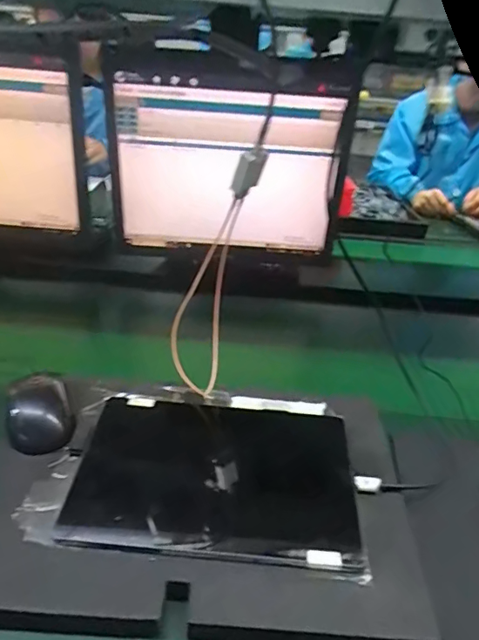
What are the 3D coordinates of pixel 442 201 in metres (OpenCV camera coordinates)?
(0.514, -0.299, 1.246)

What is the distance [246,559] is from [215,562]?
25 mm

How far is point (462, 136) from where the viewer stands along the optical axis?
53.50 inches

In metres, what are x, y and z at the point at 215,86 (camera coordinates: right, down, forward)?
(-0.033, -0.322, 0.681)

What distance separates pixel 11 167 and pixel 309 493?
76.0 cm

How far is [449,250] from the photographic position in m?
1.099

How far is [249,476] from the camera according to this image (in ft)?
2.929

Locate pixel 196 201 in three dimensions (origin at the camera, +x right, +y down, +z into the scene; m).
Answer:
(-0.067, -0.183, 0.766)

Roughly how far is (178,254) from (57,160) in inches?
9.57

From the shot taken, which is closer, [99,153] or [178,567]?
[178,567]

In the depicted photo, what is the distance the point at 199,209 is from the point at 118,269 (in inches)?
7.73

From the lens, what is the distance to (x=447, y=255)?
1.108 m

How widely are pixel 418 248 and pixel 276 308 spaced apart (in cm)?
38.7

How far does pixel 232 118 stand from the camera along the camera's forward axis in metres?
0.734

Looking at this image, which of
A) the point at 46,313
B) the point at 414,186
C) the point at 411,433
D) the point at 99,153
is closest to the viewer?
the point at 411,433

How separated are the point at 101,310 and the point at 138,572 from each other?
54.6 cm

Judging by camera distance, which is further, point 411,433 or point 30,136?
point 30,136

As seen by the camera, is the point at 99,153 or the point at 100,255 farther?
the point at 99,153

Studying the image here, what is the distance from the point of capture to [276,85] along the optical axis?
709 millimetres

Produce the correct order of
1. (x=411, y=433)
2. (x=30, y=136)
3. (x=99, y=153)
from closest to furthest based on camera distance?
(x=411, y=433) → (x=30, y=136) → (x=99, y=153)

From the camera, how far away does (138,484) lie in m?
0.835

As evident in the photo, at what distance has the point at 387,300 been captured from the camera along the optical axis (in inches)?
35.60

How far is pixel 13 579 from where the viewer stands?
373mm
